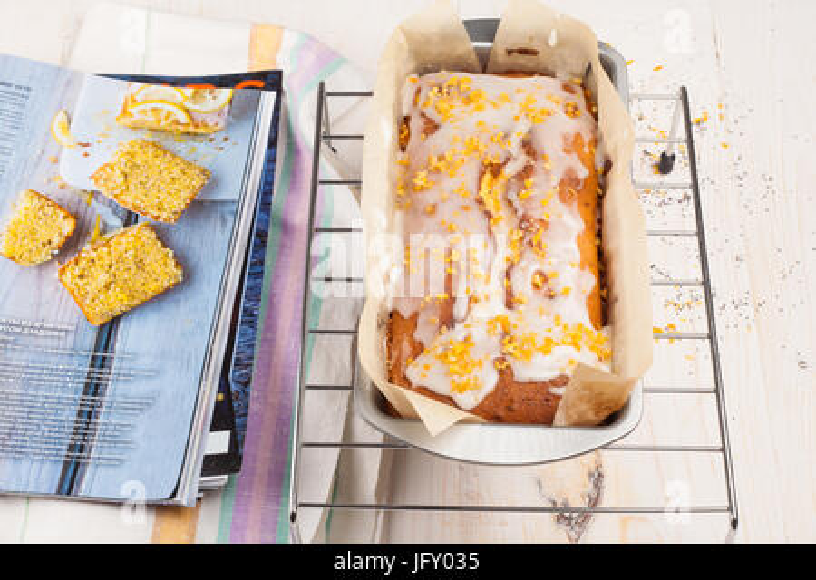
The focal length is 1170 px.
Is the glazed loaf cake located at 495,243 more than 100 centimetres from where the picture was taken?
No.
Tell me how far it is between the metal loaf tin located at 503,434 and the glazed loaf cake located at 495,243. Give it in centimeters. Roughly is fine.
14 centimetres.
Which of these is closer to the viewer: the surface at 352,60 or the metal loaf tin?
The metal loaf tin.
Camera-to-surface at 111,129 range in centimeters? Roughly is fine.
92 centimetres.
